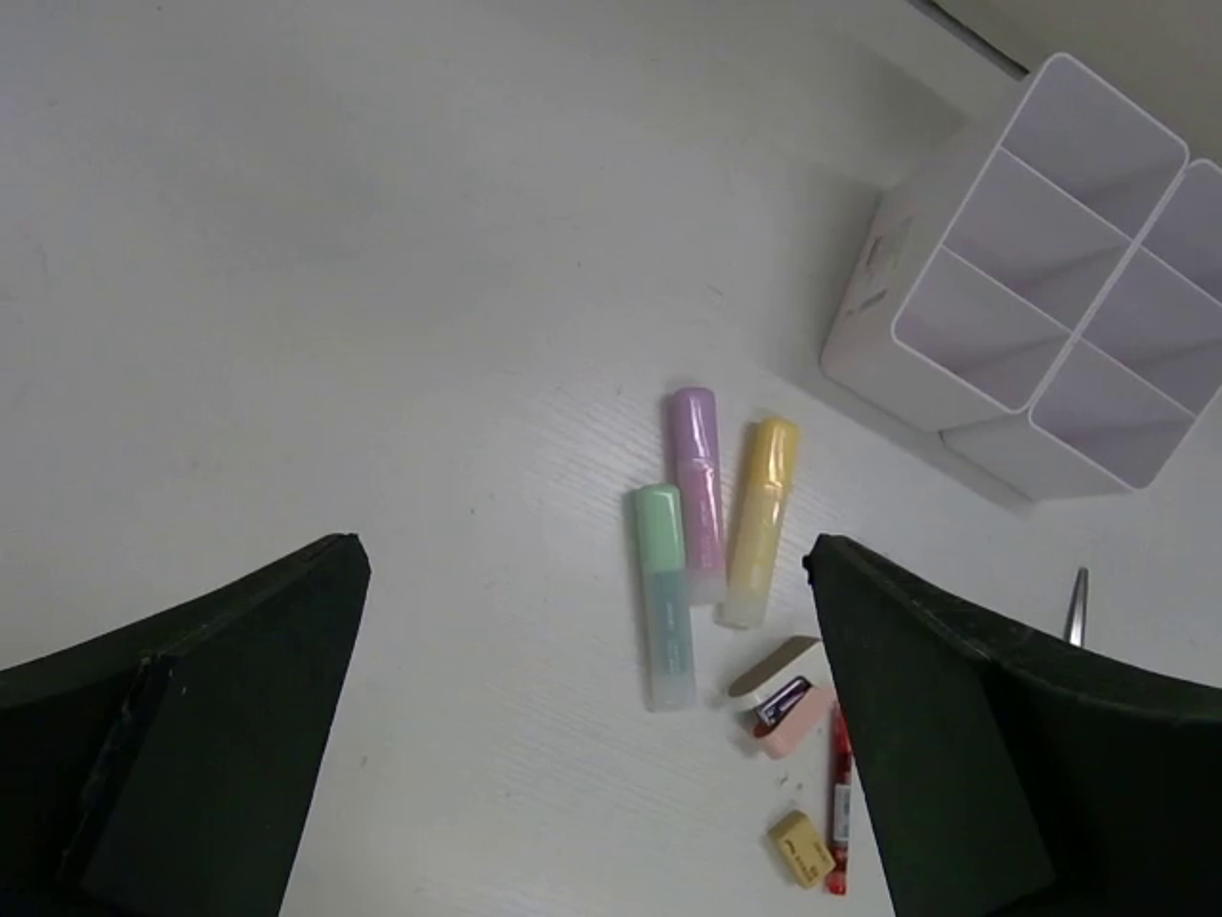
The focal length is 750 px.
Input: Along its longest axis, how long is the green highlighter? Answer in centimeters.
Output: about 11.8 centimeters
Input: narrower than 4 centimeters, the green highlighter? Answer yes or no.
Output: yes
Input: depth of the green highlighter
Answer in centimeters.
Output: about 39.4 centimeters
